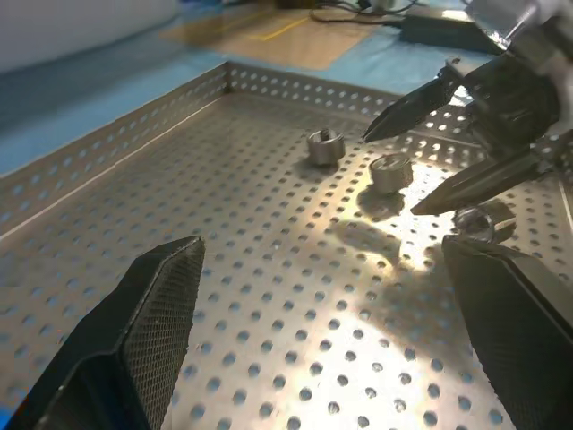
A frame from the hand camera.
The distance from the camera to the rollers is 28.7 cm.
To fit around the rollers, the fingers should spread 3.3 cm.
